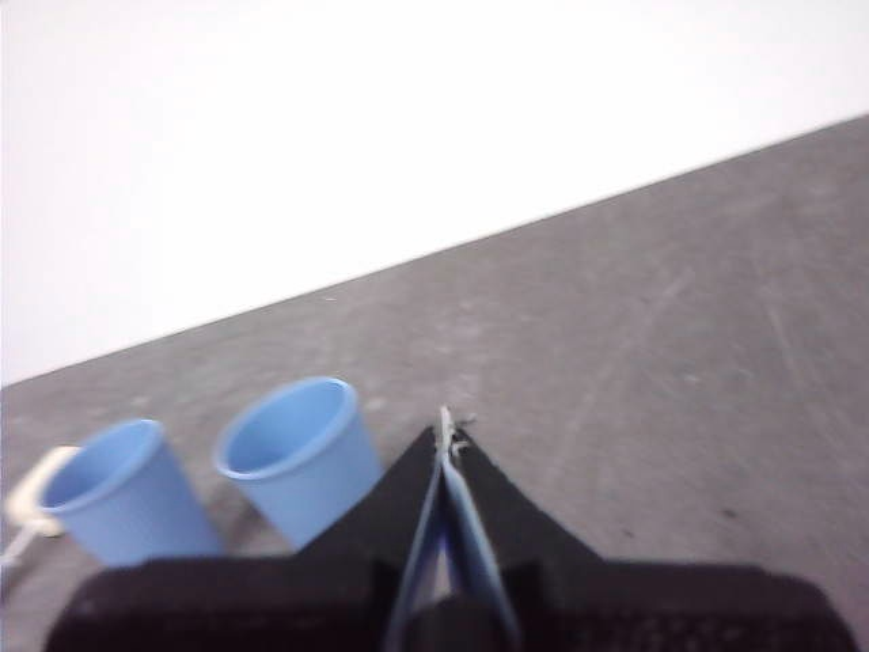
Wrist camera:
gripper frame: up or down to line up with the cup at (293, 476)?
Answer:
Down.
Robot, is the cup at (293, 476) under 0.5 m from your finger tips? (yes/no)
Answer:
Yes.
